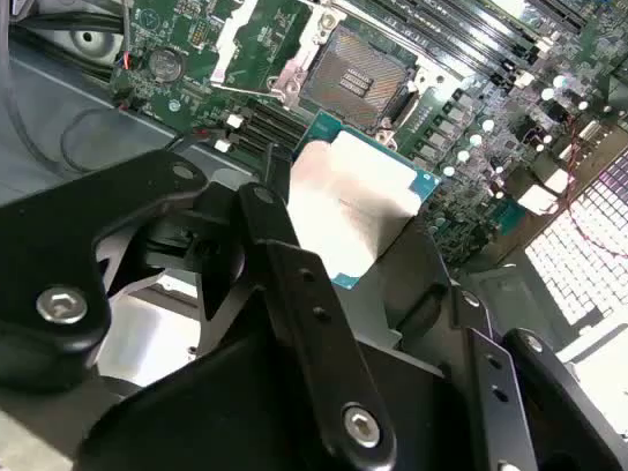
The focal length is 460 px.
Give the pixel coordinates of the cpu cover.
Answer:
(262, 40)

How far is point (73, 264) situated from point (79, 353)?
0.63 inches

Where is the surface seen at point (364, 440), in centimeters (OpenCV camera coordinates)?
(0.7, 2.8, 6.2)

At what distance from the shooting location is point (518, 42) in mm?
283

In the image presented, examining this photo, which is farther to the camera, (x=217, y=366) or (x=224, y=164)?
(x=224, y=164)

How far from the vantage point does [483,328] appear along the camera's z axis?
0.110 meters

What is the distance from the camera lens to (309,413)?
0.207ft

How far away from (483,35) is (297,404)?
282mm

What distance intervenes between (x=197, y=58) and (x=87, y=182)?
23.0 cm

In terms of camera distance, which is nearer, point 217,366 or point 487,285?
point 217,366

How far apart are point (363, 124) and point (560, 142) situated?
0.138 metres

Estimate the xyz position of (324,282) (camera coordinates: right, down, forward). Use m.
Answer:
(0.002, 0.009, 0.089)

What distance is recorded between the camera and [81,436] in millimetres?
57

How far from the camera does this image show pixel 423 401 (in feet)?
0.277

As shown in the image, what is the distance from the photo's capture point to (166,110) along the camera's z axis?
31.1cm

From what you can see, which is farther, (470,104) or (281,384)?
(470,104)

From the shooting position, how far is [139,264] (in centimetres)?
10.4

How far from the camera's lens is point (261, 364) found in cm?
7.4
